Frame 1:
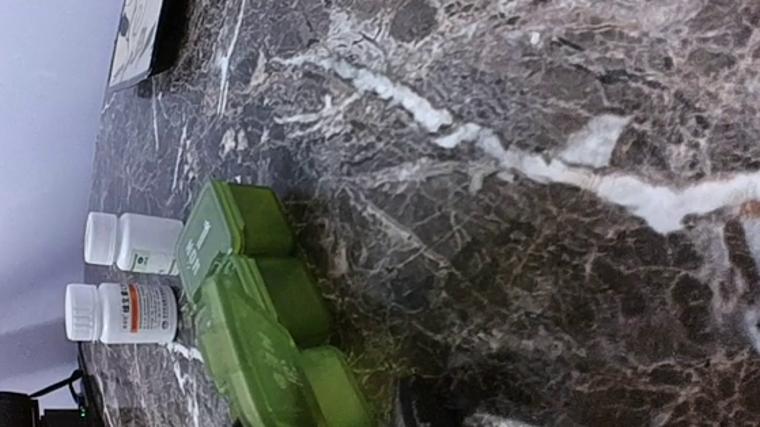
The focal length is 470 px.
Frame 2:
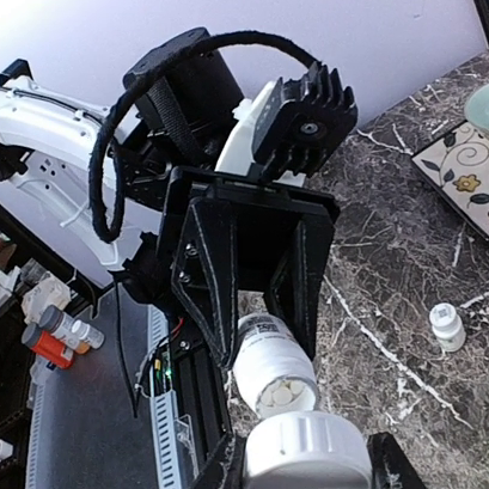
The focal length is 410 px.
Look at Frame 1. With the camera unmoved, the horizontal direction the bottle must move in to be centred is right.
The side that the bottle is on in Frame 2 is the right.
